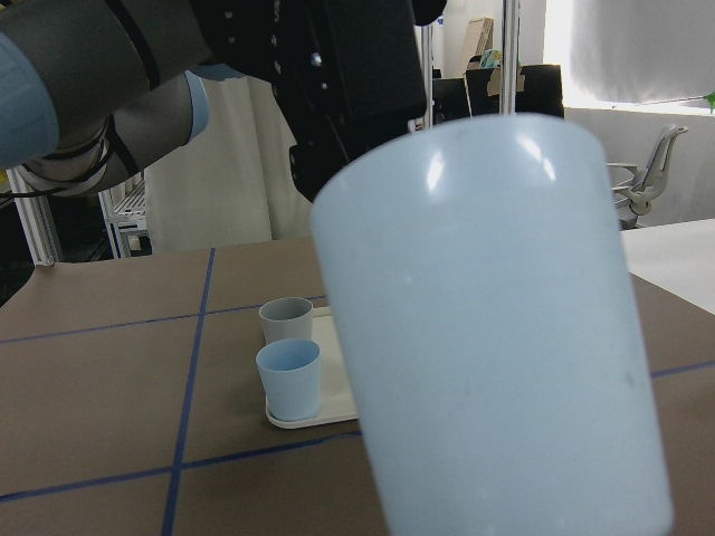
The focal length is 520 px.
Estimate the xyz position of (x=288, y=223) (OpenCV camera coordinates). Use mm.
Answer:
(-258, -157, 1907)

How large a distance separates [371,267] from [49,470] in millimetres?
592

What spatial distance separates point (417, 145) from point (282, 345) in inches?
20.72

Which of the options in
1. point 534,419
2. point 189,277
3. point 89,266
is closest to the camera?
point 534,419

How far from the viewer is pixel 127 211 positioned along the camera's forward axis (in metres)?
1.91

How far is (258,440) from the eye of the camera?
60.1 cm

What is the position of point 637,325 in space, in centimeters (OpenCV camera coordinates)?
(8.7, 1.9, 16.2)

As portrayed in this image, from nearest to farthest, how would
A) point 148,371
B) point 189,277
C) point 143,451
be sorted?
point 143,451 → point 148,371 → point 189,277

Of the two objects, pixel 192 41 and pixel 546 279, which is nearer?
pixel 546 279

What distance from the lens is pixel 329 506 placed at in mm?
502

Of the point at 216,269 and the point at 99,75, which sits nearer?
the point at 99,75

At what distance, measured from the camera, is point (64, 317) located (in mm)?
961

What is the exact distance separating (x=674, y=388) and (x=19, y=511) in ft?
2.46

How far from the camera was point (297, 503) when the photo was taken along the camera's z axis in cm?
50.9

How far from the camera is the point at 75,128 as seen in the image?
288 millimetres

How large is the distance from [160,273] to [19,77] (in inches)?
37.37

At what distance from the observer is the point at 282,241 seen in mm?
1319

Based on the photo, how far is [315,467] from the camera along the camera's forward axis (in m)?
0.55

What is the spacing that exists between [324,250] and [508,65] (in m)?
1.23

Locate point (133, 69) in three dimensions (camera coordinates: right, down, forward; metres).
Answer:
(-0.121, -0.105, 0.277)

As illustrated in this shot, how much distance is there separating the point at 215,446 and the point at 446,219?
0.54 metres

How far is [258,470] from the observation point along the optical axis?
0.55m

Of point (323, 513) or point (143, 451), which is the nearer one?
point (323, 513)
